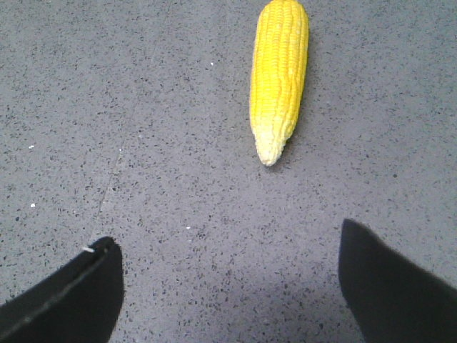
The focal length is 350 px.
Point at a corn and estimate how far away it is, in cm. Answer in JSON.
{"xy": [280, 57], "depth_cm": 30.9}
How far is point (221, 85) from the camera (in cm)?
35.2
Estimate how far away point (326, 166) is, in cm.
30.3
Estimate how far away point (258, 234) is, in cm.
27.1
